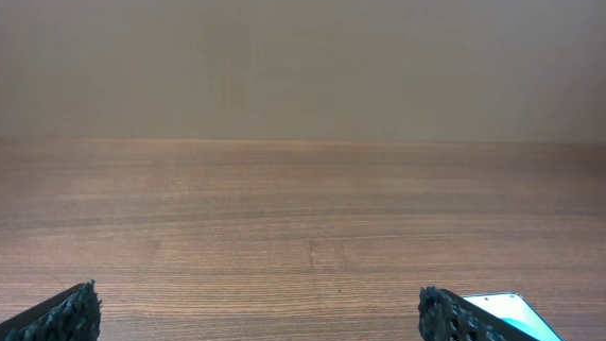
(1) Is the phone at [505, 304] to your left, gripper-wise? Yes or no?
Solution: No
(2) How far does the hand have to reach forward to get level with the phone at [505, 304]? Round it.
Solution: 16 centimeters
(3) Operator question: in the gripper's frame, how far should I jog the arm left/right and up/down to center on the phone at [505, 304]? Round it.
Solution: Right by 22 centimeters, down by 16 centimeters
